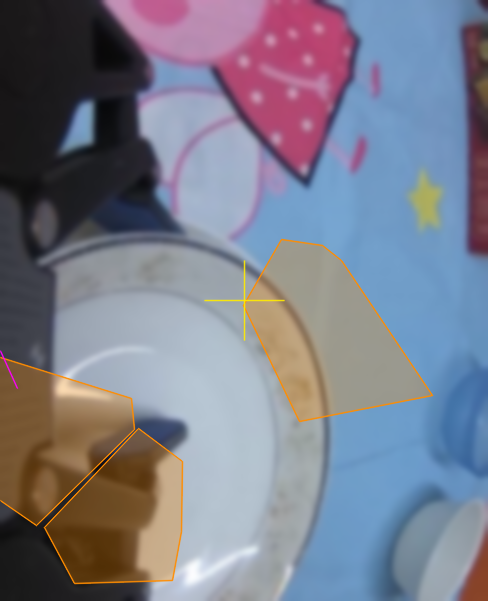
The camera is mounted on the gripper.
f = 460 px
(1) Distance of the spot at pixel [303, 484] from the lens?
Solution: around 17.9 centimeters
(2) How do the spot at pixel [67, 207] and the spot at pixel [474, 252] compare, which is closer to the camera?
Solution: the spot at pixel [67, 207]
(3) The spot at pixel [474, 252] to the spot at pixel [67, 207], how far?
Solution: around 35.4 centimeters
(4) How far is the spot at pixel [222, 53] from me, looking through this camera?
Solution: around 19.8 centimeters
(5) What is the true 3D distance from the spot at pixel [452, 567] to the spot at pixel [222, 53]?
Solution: around 44.5 centimeters
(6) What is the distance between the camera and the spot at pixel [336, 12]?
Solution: around 23.5 centimeters
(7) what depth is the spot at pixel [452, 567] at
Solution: around 33.9 centimeters
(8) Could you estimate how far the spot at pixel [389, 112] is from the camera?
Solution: around 27.4 centimeters
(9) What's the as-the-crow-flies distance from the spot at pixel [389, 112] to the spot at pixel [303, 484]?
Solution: around 23.7 centimeters
